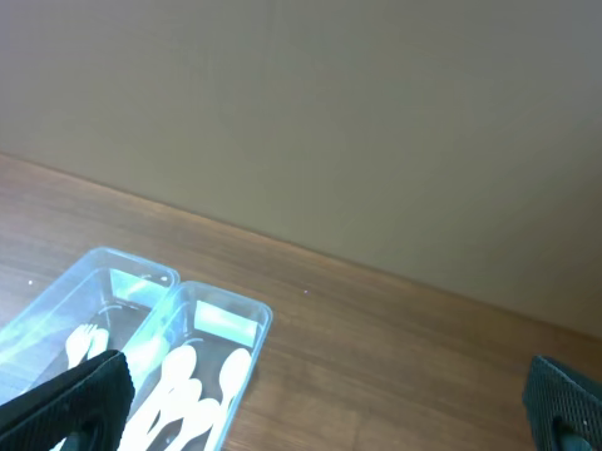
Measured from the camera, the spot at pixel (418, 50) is 50.8 cm away.
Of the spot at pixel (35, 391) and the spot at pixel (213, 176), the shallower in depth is the spot at pixel (35, 391).
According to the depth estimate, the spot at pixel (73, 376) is 8.0 cm from the camera.
